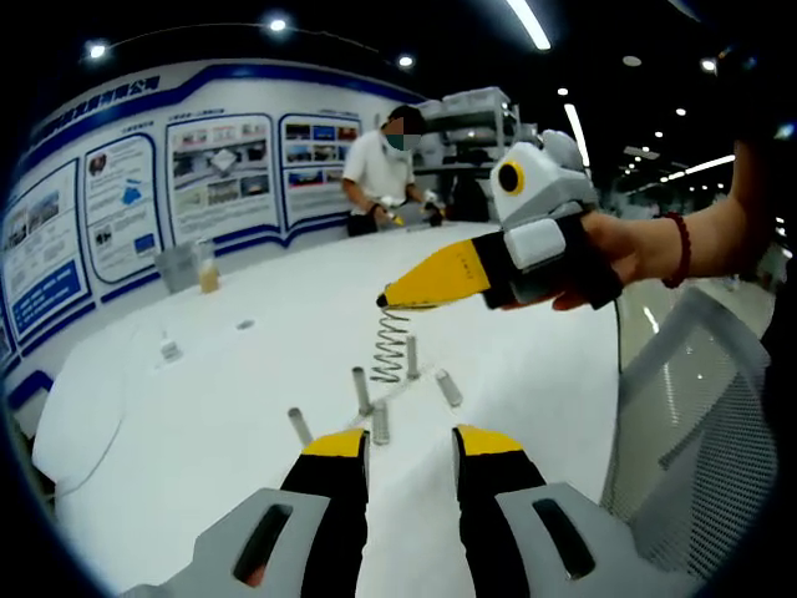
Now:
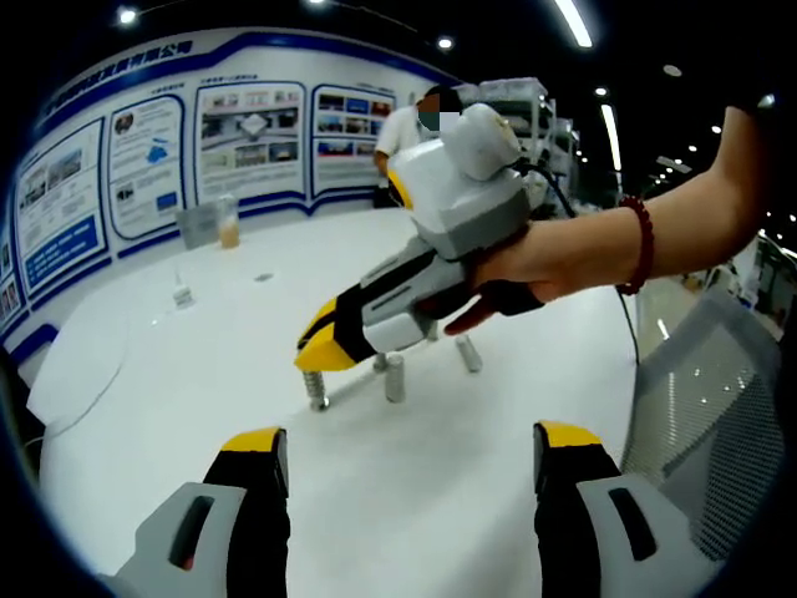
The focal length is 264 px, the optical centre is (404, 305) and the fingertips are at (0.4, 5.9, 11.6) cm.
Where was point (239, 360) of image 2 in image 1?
[234, 414]
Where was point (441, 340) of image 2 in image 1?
[421, 378]
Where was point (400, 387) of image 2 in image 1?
[385, 429]
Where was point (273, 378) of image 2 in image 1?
[270, 429]
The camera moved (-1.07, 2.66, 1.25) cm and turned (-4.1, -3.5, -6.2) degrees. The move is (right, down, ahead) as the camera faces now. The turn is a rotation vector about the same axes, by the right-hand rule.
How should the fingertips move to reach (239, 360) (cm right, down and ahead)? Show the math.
In image 1: (234, 414)
Lens distortion: too large to triangulate
Depth ≈ 25.7 cm
Right of the camera ≈ -19.0 cm
Down from the camera ≈ 6.4 cm
Offset = (right, down, depth) - fingertips = (-19.0, 6.4, 25.7) - (0.4, 5.9, 11.6) = (-19.4, 0.5, 14.1) cm
Between the fingers? no
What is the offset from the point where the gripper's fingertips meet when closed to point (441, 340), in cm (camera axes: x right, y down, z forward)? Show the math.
In image 1: (421, 378)
Lens distortion: small
With the camera's turn undone = (421, 378) rotated by (4.1, 3.5, 6.2) degrees = (430, 361)
Parallax in y = 361 - 340 = 21 px
Pixels from centre = 361 - 305 = 56 px
Depth = (focal length * move down - pixels from centre * move ahead) / parallax = (264 * 2.66 - 56 * 1.25) / 21 = (702.24 - 70) / 21 = 632.24 / 21 = 30.1 cm
Right of the camera = (x - centre x) * depth / focal length = (441 - 404) * 30.1 / 264 = 4.2 cm
Down from the camera = (y - centre y) * depth / focal length = (340 - 305) * 30.1 / 264 = 4.0 cm
Offset = (right, down, depth) - fingertips = (4.2, 4.0, 30.1) - (0.4, 5.9, 11.6) = (3.8, -1.9, 18.5) cm
Between the fingers? no
